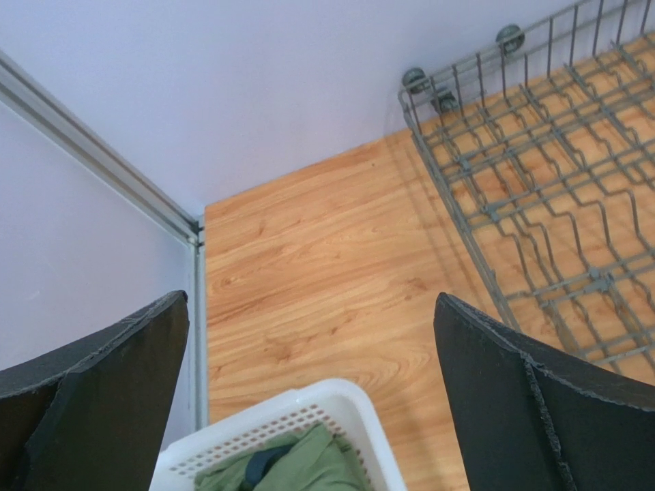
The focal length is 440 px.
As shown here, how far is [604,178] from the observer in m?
0.505

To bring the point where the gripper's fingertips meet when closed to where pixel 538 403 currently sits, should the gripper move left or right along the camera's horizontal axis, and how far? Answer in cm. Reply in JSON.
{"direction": "right", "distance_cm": 4.4}

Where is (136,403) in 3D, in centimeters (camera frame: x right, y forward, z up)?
(-4.5, 10.3, -3.7)

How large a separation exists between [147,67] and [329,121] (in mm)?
239

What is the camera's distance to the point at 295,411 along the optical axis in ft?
1.327

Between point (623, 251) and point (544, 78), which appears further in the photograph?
point (544, 78)

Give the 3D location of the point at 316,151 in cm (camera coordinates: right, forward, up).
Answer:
(-1.6, 65.4, 13.8)

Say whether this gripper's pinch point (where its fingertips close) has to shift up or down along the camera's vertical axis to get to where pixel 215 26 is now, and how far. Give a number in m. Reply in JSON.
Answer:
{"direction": "up", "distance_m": 0.257}

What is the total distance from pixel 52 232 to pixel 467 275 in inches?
18.37

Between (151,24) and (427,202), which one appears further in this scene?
(427,202)

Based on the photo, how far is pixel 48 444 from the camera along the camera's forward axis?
69 millimetres

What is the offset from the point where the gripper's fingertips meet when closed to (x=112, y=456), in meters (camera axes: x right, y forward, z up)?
(-0.039, -0.059, -0.024)

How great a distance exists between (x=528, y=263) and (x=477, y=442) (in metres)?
0.423

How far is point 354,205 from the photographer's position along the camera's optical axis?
0.610 m

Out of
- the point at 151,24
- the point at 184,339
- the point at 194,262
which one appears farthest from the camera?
the point at 194,262

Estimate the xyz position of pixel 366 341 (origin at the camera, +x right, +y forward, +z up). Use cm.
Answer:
(4.4, 51.3, -11.1)

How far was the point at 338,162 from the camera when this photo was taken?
65.7 cm

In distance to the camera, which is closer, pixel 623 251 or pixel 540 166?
pixel 623 251

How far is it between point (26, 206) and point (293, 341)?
0.331 metres

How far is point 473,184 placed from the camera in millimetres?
559

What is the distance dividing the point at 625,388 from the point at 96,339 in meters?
0.104

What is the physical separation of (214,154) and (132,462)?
0.568 m

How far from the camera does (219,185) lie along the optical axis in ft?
2.226

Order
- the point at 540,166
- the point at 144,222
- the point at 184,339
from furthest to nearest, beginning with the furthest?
the point at 144,222, the point at 540,166, the point at 184,339

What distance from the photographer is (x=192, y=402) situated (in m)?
0.552

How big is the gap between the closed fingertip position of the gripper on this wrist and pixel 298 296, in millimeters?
428

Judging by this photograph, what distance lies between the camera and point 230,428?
1.332 feet
